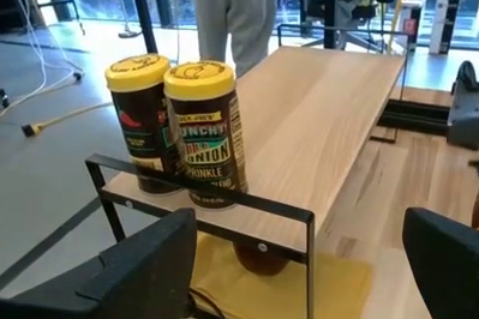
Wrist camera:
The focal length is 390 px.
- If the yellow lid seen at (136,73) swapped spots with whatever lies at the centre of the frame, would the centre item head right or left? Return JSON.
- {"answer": "left"}
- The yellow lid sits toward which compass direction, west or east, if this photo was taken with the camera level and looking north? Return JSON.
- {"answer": "west"}
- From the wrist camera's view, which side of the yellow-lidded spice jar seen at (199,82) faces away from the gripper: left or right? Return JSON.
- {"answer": "left"}
